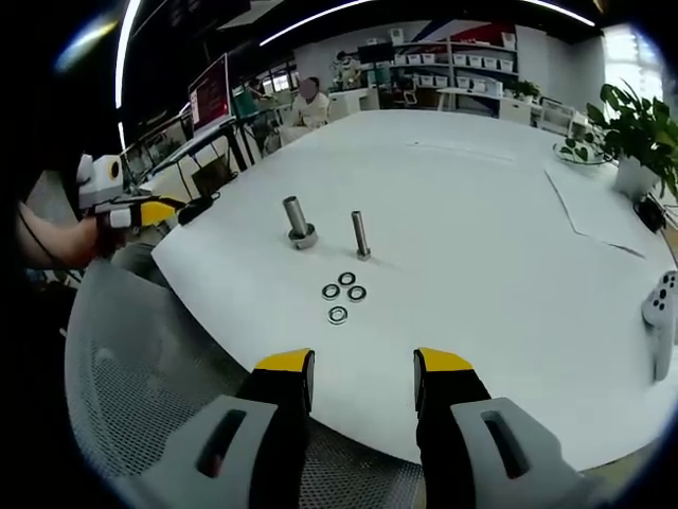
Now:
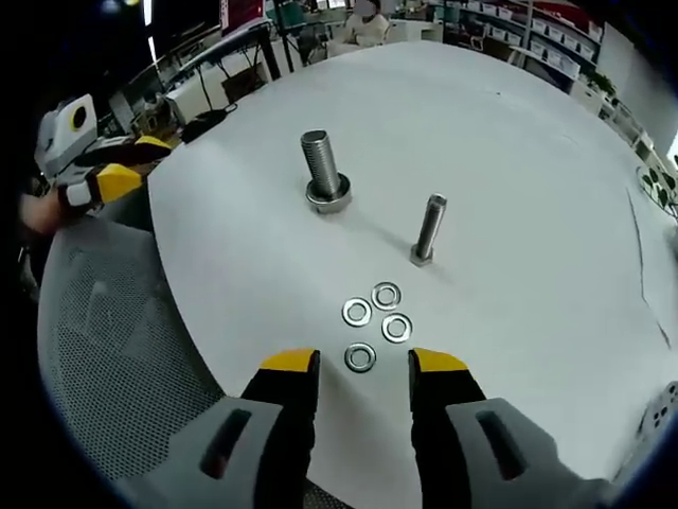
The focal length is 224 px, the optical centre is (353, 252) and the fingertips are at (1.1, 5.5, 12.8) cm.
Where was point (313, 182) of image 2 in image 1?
[292, 229]
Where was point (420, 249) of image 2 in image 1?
[361, 249]
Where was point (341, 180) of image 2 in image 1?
[308, 226]
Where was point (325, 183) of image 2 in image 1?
[299, 228]
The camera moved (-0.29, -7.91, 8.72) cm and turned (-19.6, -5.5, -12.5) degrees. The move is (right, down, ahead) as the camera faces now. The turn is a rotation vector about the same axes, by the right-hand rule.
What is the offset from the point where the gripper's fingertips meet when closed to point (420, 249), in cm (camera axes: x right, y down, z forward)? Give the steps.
In image 1: (361, 249)
Lens distortion: small
Without the rotation = (361, 249) rotated by (19.6, 5.5, 12.5) degrees = (393, 174)
Shift in y = 174 - 249 = -75 px
Pixels from centre = 174 - 252 = -78 px
Depth = (focal length · move down - pixels from centre · move ahead) / shift = (224 · (-7.91) - (-78) · 8.72) / (-75) = (-1771.84 - (-680.16)) / (-75) = -1091.68 / (-75) = 14.6 cm
Right of the camera = (x - centre x) · depth / focal length = (420 - 353) · 14.6 / 224 = 4.4 cm
Down from the camera = (y - centre y) · depth / focal length = (249 - 252) · 14.6 / 224 = -0.2 cm
From the fingertips = (right, down, depth) - fingertips = (4.4, -0.2, 14.6) - (1.1, 5.5, 12.8) = (3.3, -5.7, 1.8) cm
Between the fingers? no
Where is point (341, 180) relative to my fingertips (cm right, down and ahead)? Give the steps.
In image 1: (308, 226)
Lens distortion: small
Without the rotation = (308, 226) rotated by (19.6, 5.5, 12.5) degrees = (343, 135)
Shift in y = 135 - 180 = -45 px
Pixels from centre = 135 - 252 = -117 px
Depth = (focal length · move down - pixels from centre · move ahead) / shift = (224 · (-7.91) - (-117) · 8.72) / (-45) = (-1771.84 - (-1020.24)) / (-45) = -751.6 / (-45) = 16.7 cm
Right of the camera ≈ -0.9 cm
Down from the camera ≈ -5.6 cm
From the fingertips = (right, down, depth) - fingertips = (-0.9, -5.6, 16.7) - (1.1, 5.5, 12.8) = (-2.0, -11.1, 3.9) cm
Between the fingers? no
